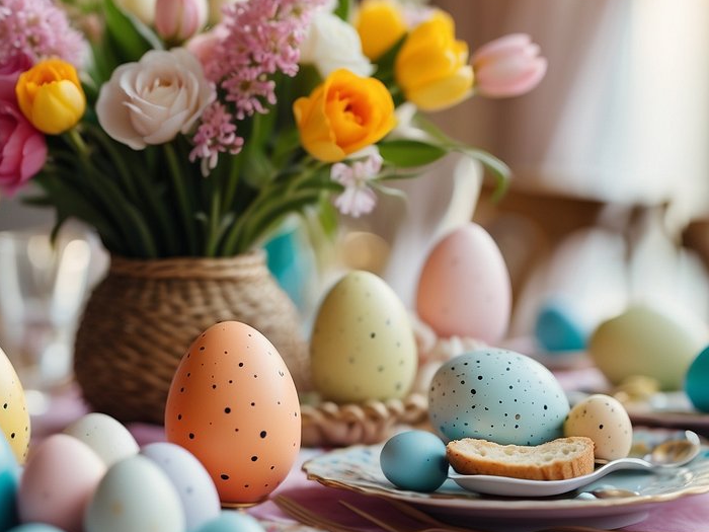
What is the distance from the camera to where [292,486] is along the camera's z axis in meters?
1.02

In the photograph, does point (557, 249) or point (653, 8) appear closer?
point (557, 249)

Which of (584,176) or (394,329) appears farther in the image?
(584,176)

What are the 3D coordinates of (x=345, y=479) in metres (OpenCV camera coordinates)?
(-0.01, 0.15, 0.94)

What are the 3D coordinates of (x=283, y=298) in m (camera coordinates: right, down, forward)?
(-0.07, 0.03, 1.26)

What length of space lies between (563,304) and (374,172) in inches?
25.5

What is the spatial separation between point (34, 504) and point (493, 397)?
382mm

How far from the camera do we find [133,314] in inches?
47.3

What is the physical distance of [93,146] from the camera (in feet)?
3.85

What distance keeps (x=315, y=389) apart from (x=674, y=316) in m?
0.41

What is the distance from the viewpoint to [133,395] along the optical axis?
1.20 m

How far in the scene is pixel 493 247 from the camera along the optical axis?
4.29 feet

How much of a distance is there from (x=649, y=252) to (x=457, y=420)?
9.89ft

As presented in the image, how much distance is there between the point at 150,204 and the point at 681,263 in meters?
2.85

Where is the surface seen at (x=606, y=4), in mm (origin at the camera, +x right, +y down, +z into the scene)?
(680, -707, 3760)

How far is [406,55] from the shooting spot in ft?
3.96

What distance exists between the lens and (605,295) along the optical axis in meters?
4.08

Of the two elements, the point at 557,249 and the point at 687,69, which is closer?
the point at 557,249

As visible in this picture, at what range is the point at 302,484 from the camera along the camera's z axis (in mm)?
1028

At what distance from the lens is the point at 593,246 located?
3.95m

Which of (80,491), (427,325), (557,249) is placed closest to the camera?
(80,491)

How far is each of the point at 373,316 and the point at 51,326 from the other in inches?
18.6

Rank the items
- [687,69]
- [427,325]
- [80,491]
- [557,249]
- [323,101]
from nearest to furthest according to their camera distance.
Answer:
[80,491], [323,101], [427,325], [557,249], [687,69]
